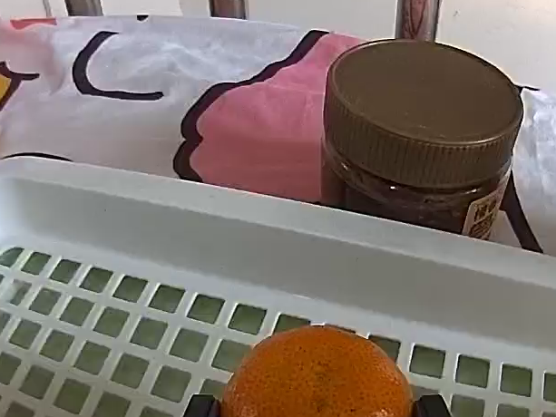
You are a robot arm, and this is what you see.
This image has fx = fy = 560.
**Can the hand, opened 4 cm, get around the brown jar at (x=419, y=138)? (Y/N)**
N

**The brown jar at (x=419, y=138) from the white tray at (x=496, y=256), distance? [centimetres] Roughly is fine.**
Somewhere around 5 cm.

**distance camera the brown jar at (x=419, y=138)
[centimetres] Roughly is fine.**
About 16 cm from the camera.

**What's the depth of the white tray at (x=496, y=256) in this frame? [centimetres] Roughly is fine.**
It's 17 cm away.

